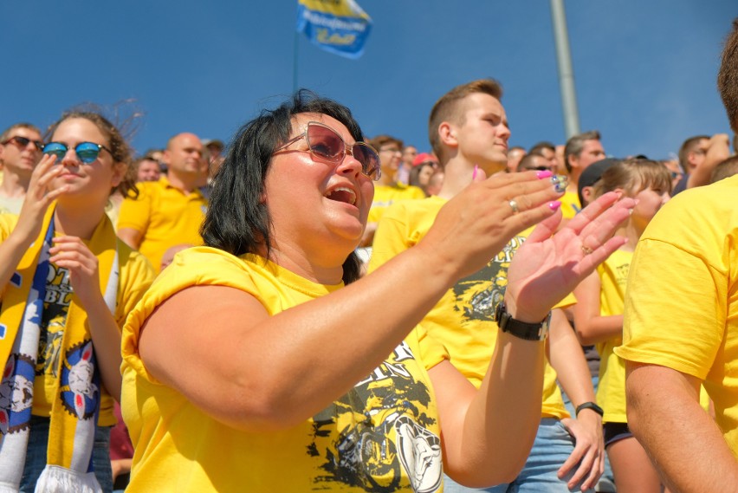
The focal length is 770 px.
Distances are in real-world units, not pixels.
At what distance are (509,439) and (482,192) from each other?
0.75 metres

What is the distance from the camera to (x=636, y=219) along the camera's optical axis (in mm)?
4438

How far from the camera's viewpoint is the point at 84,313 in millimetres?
3291

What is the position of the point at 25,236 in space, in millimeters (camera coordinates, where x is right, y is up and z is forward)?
(-1416, 39, 3191)

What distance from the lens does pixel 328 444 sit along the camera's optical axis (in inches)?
67.4

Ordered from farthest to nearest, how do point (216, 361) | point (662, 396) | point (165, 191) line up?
point (165, 191) > point (662, 396) > point (216, 361)

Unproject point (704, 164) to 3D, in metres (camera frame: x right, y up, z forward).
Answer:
(2.33, 0.57, 5.37)

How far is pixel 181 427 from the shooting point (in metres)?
1.69

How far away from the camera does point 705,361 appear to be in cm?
174

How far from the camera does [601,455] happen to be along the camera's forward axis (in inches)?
123

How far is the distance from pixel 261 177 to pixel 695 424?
123 centimetres

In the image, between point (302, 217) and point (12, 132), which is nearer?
point (302, 217)

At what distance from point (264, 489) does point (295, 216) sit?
2.32ft

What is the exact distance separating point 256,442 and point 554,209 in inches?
30.9

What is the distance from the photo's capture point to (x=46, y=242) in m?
3.41

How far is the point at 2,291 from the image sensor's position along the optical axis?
3.19 meters

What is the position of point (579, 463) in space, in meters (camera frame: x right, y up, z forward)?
(0.82, -0.85, 3.02)

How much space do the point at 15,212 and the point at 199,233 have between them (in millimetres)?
3484

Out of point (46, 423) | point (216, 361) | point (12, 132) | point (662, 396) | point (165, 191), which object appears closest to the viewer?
point (216, 361)

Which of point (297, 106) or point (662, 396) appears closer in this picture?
point (662, 396)

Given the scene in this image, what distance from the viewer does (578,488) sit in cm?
299

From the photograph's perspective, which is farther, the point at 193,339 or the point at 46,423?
the point at 46,423

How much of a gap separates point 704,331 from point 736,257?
18cm
